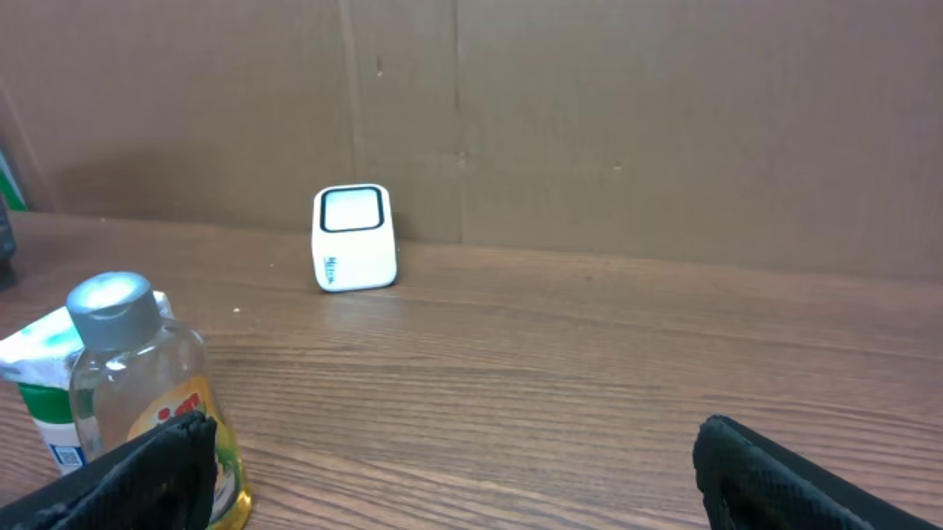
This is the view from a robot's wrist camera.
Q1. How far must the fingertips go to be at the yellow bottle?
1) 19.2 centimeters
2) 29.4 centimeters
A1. 1

